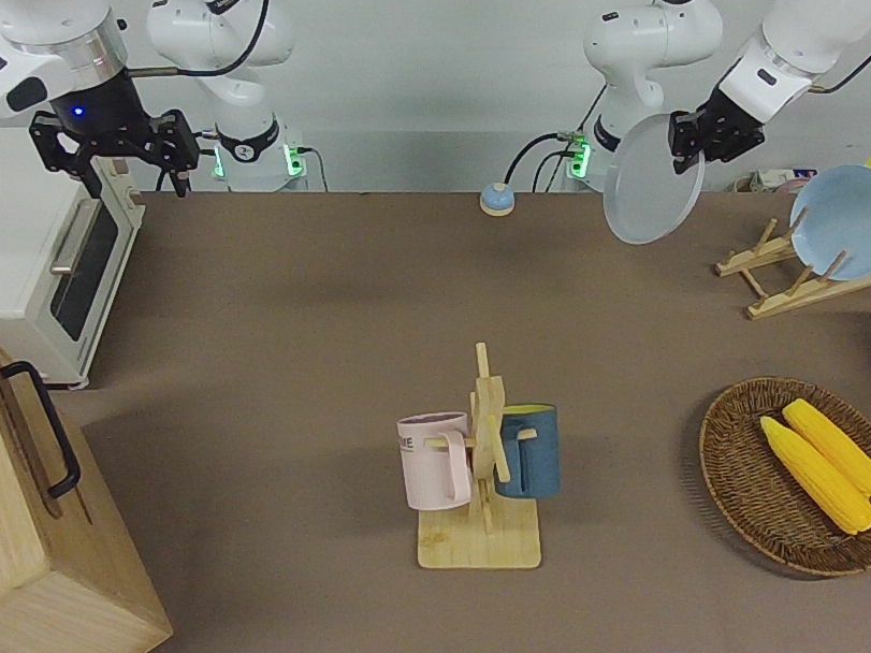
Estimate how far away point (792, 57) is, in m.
0.679
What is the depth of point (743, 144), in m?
0.846
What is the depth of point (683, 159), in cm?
87.7
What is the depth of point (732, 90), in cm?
69.6
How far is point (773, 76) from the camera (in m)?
0.695
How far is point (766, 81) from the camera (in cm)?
69.3
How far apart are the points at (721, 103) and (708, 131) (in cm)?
5.1
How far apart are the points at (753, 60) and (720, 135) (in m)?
0.138
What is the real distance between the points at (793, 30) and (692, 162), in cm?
23.6
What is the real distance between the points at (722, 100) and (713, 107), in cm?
1.5
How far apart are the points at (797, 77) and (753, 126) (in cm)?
8.6
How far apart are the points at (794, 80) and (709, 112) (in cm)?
10.8
